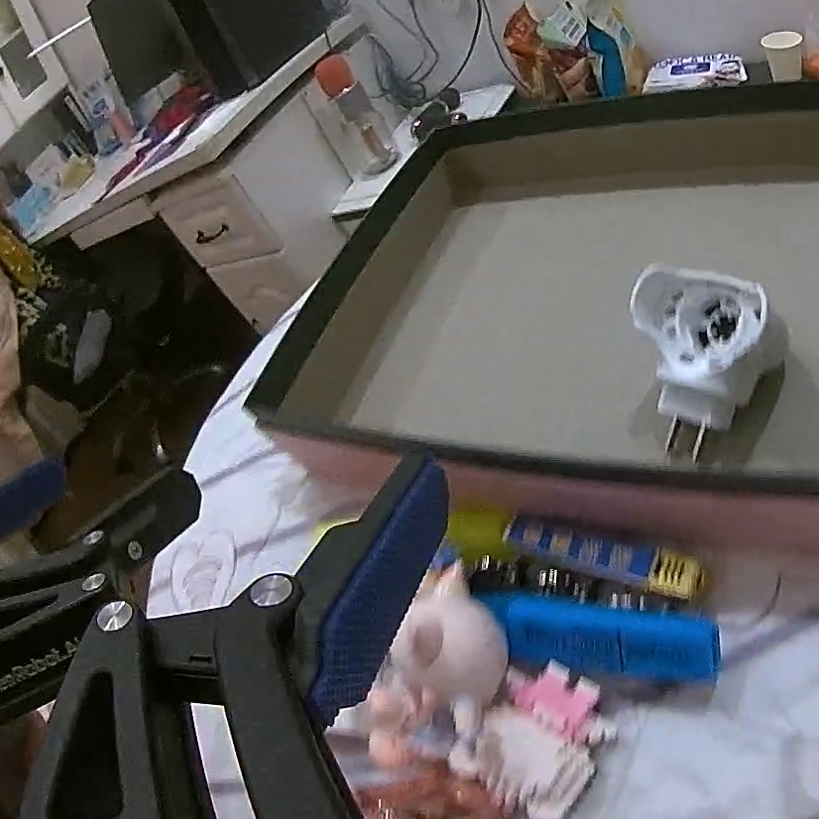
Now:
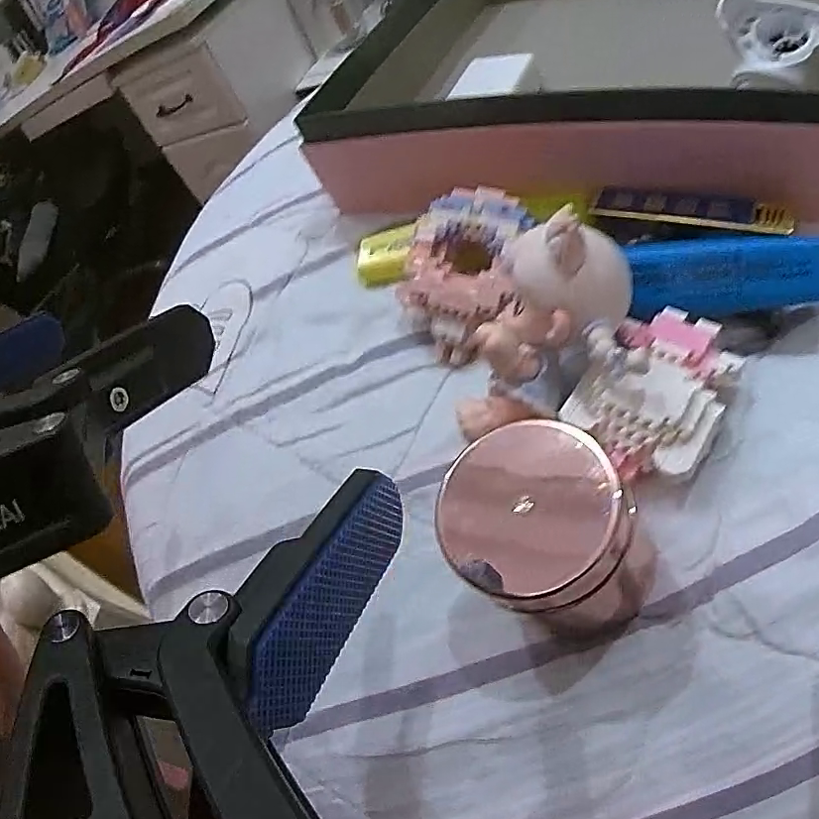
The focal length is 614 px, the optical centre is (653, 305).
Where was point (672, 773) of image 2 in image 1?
out of view
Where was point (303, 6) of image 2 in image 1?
[333, 129]
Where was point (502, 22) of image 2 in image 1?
[462, 240]
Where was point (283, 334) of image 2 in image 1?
hidden
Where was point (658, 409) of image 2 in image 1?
[528, 776]
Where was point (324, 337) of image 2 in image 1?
hidden
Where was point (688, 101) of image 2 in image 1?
[569, 469]
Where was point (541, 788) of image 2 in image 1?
out of view
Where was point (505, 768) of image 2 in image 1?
out of view
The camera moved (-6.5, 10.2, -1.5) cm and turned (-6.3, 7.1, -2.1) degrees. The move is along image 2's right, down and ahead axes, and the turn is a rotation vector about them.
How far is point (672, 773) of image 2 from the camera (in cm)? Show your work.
Match in image 1: out of view, so can't triangulate
Depth ≈ 12.5 cm
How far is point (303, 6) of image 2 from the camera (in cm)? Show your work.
Match in image 1: (333, 129)
Lens distortion: too large to triangulate
Depth ≈ 97.2 cm
